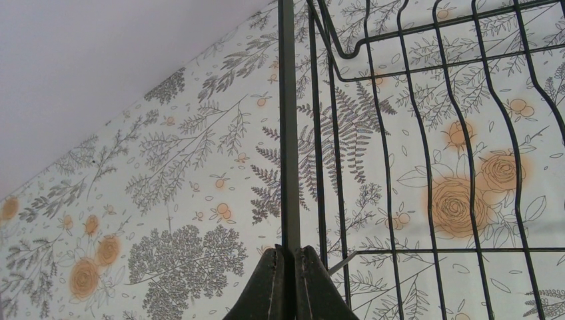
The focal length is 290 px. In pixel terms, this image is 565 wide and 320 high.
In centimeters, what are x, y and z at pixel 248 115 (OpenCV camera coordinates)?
(-3.4, -4.3, 28.4)

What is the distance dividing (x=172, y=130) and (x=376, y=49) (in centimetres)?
22.0

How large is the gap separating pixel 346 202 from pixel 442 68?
0.447ft

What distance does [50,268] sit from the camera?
1.055ft

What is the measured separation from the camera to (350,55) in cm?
26.3

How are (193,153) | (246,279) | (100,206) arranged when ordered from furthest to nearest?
(100,206) → (193,153) → (246,279)

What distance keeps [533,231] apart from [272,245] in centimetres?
19.0

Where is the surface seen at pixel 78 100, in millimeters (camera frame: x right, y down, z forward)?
(-214, -61, 298)

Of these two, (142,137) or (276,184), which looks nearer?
(276,184)

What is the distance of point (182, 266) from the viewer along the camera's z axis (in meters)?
0.271

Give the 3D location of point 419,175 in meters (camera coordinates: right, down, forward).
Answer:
(0.106, 0.012, 0.225)

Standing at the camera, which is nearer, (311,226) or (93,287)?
(311,226)

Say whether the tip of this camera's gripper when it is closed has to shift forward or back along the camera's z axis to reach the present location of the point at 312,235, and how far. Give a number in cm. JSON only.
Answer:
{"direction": "forward", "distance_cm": 14.5}

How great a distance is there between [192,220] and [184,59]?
0.572ft

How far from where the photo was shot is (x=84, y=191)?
33.0 cm

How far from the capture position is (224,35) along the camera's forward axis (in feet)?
1.030

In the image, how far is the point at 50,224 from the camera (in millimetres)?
336

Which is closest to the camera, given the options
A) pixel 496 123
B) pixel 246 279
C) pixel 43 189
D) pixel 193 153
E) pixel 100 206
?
pixel 496 123

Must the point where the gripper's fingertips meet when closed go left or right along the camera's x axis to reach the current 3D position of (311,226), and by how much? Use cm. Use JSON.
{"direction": "right", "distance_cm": 2.1}

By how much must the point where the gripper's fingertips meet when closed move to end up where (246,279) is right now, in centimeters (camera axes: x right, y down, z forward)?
(-3.4, 7.0, 15.5)

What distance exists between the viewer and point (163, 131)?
31.2cm

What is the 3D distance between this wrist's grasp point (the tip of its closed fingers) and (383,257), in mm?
152

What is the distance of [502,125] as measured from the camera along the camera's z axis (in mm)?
214

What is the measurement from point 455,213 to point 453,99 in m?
0.089

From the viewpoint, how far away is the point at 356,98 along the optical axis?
9.98 inches

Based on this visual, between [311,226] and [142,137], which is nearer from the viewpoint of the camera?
[311,226]
